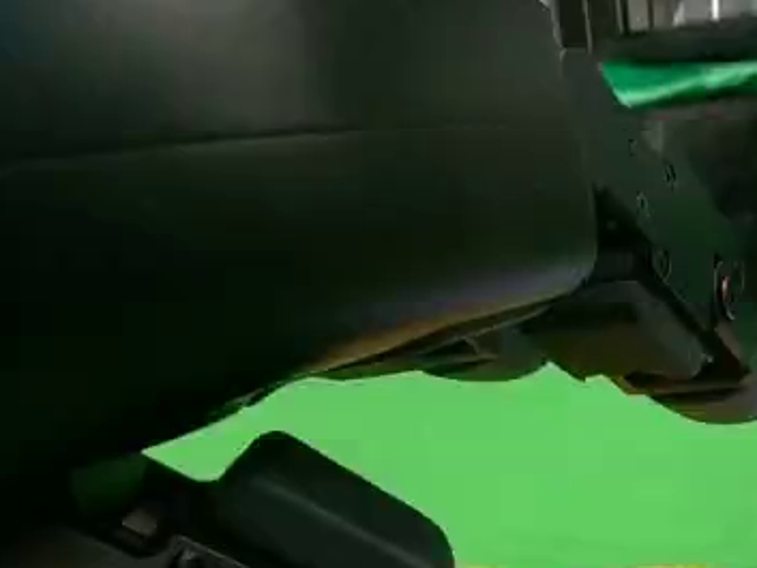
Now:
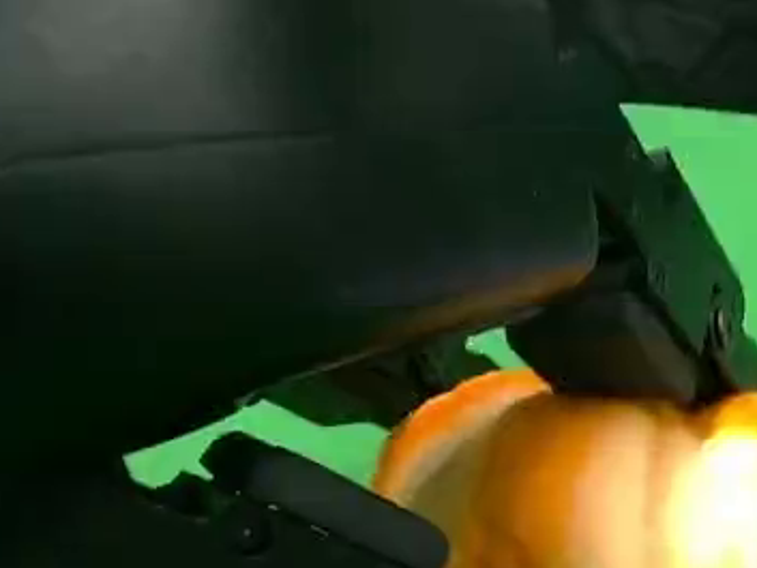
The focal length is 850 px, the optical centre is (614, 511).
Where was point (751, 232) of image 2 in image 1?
[604, 445]
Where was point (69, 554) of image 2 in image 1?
on the gripper
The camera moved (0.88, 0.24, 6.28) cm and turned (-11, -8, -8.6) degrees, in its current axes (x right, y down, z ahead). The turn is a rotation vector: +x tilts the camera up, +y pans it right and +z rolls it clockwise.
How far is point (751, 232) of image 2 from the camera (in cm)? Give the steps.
Match in image 1: (604, 445)
Lens distortion: small
With the camera's turn undone = (604, 445) rotated by (11, 8, 8.6) degrees = (748, 284)
Parallax in y = 284 - 232 = 52 px
Pixels from centre = 284 - 511 = -227 px
Depth = (focal length * move down - pixels from centre * move ahead) / parallax = (850 * 0.24 - (-227) * 6.28) / 52 = (204 - (-1425.56)) / 52 = 1629.56 / 52 = 31.3 cm
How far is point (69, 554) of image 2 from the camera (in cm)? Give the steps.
Match in image 1: it moves with the camera, so can't triangulate
Estimated depth ≈ 7.0 cm
